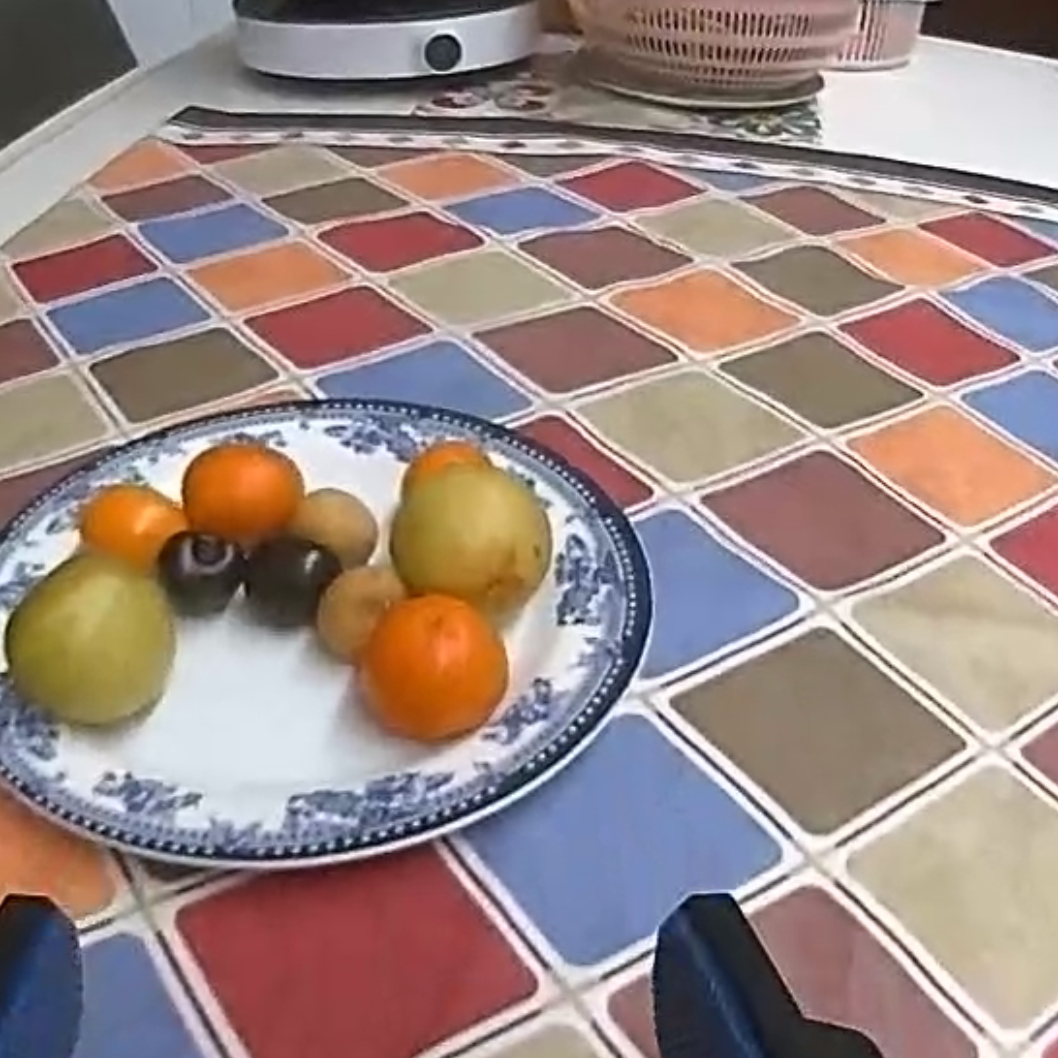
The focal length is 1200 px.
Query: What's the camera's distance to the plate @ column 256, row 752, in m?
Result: 0.329 meters from the camera.
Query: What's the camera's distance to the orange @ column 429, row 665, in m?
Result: 0.313 meters from the camera.
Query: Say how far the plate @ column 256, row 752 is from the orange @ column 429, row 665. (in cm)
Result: It's about 5.5 centimeters.
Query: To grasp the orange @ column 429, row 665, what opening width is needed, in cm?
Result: roughly 3.9 centimeters
